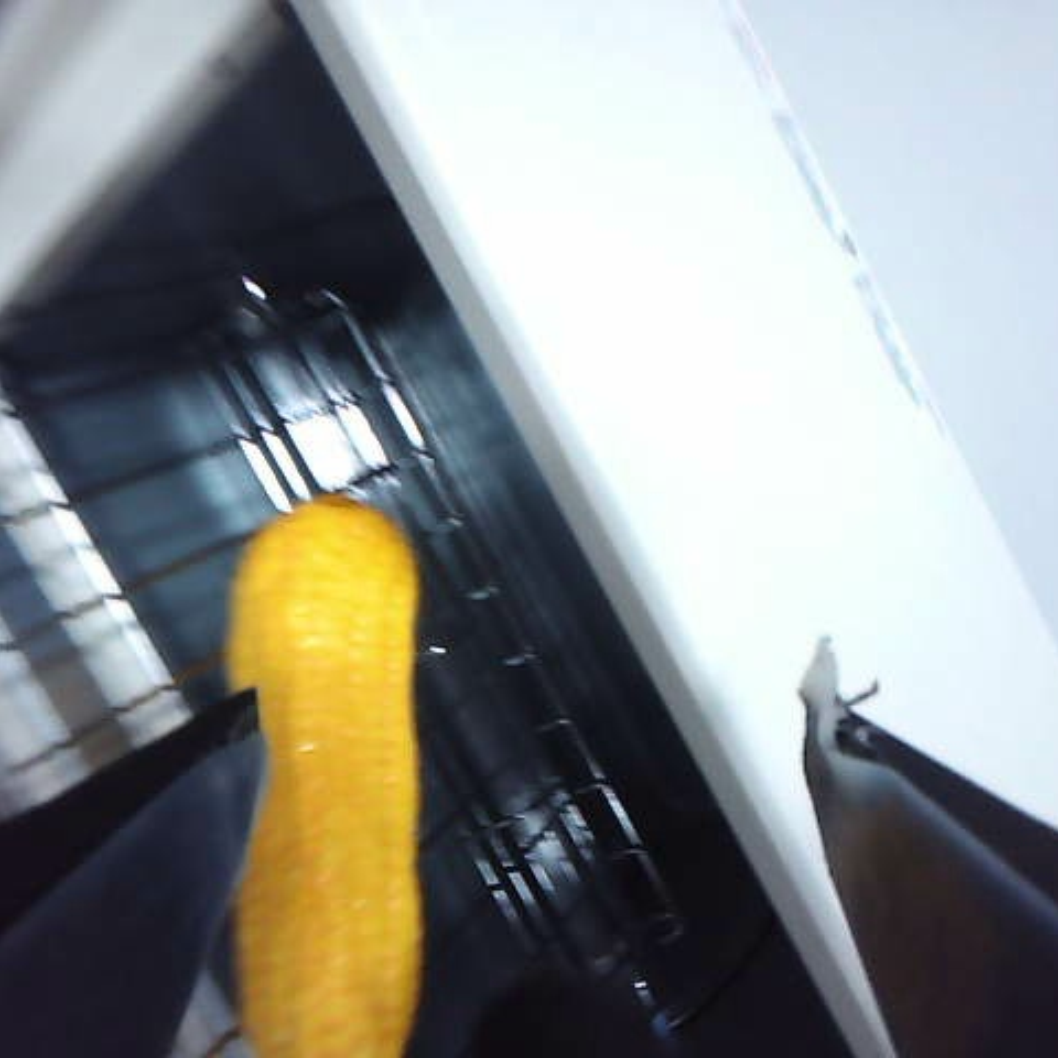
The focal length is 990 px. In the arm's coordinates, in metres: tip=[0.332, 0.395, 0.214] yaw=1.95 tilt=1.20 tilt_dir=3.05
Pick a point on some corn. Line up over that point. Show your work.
Corn: at (333, 774)
Going straight down, the gripper lands at: (541, 717)
Error right in the image ~ 0.028 m, ignoring height (the point only appears left of the landing spot because of the viewpoint)
Error up in the image ~ 0.020 m, ignoring height (the point only appears below the landing spot because of the viewpoint)
Image right, in the arm's axes = (cos(yaw), sin(yaw)) = (cos(1.95), sin(1.95)) = (-0.370, 0.929)
Image up, in the arm's axes = (-sin(yaw), cos(yaw)) = (-0.929, -0.370)
Move = error right * image right + error up * image up = 0.028 * (-0.370, 0.929) + 0.020 * (-0.929, -0.370) = (-0.029, 0.019) m
Target = tip + move = (0.332, 0.395) + (-0.029, 0.019) = (0.303, 0.414) m
Length of the move = sqrt((-0.029)**2 + 0.019**2) = 0.035 m
Lined up before the move (within 0.02 m)? 0.035 >= 0.02, so no
